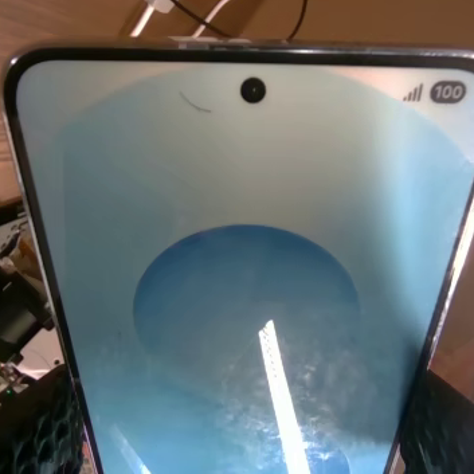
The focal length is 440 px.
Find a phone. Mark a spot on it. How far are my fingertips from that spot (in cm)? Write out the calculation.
Where the fingertips would meet: pixel (239, 387), depth: about 9.5 cm
Phone: pixel (257, 176), depth: about 6.6 cm
Forward = object depth - fingertip depth = 6.6 - 9.5 = -2.9 cm
Right of the fingertips: about 0.3 cm
Down from the fingertips: about -4.2 cm
Distance = sqrt(forward^2 + right^2 + down^2) = sqrt((-2.9)^2 + 0.3^2 + (-4.2)^2) = 5.1 cm
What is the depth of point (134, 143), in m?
0.063
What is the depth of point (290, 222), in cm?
6.9
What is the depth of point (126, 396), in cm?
8.7
